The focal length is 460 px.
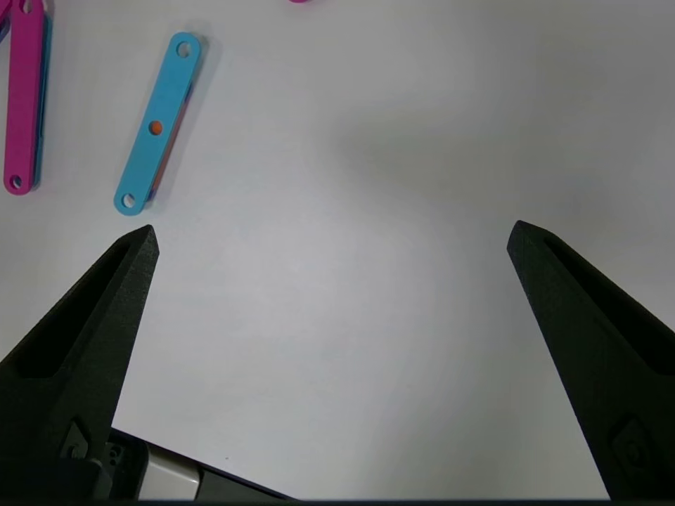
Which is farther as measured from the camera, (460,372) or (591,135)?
(460,372)

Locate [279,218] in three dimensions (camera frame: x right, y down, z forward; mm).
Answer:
(-38, -22, 296)

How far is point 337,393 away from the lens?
0.313 meters

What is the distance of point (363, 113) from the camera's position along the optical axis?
0.928 ft

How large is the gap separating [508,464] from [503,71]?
249 millimetres

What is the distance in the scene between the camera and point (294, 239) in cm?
29.8

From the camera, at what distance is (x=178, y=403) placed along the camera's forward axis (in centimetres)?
32.3

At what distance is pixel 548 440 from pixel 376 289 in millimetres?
150

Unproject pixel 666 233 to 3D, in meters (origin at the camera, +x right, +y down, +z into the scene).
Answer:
(0.192, -0.011, 0.284)

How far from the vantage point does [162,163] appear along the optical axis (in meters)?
0.296

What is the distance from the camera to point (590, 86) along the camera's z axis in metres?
0.274

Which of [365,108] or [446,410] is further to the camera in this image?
[446,410]

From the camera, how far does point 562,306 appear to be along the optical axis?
0.104 m

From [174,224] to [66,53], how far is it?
0.435ft

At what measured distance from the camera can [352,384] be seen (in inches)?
12.24

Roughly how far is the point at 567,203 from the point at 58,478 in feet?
0.955

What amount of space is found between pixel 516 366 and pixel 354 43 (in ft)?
0.739

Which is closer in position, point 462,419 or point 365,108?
point 365,108

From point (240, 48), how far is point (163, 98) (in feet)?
0.186

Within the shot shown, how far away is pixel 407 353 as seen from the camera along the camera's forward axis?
0.305 metres

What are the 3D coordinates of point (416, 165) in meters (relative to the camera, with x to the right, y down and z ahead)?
(0.048, -0.053, 0.286)
